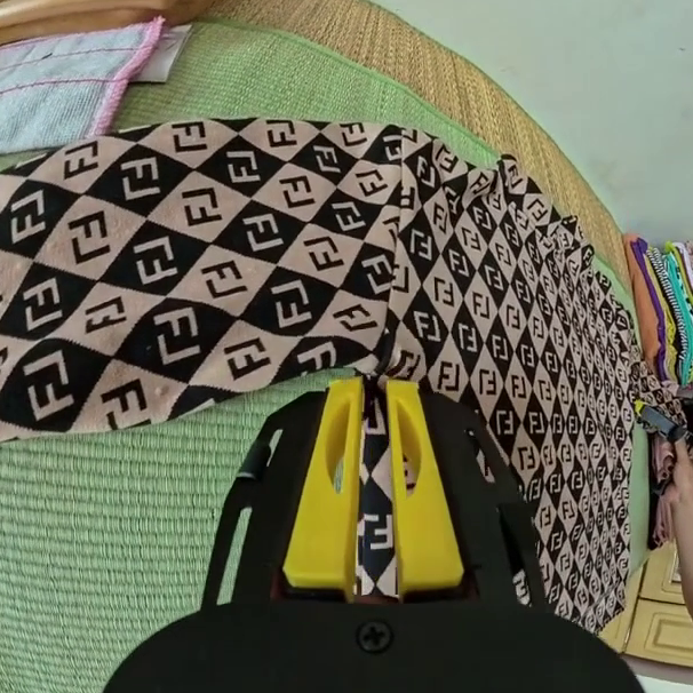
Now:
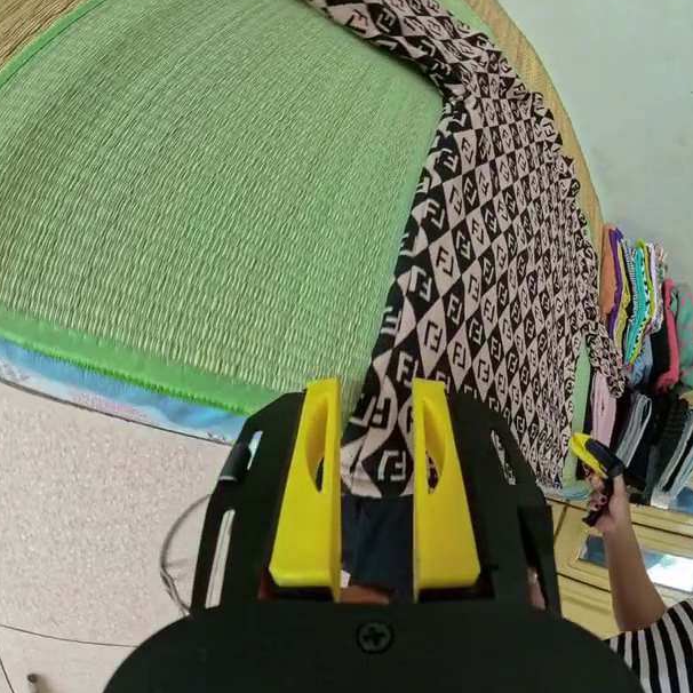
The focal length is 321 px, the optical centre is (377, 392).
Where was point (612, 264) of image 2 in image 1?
[645, 289]
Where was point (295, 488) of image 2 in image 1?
moved
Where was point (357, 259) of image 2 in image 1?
hidden
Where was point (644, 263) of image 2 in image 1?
[680, 274]
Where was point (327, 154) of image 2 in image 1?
hidden
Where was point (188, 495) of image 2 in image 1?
hidden
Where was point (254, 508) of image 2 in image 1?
on the gripper
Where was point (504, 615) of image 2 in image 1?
on the gripper
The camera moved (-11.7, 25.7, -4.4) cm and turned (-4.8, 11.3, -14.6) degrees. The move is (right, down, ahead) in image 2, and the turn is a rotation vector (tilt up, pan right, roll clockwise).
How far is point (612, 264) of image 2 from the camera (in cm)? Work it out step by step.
Same point in image 1: (645, 289)
Lens distortion: too large to triangulate
Depth ≈ 86.0 cm
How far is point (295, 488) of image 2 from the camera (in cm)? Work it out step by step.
Same point in image 1: it moved, so can't triangulate
Depth ≈ 7.9 cm
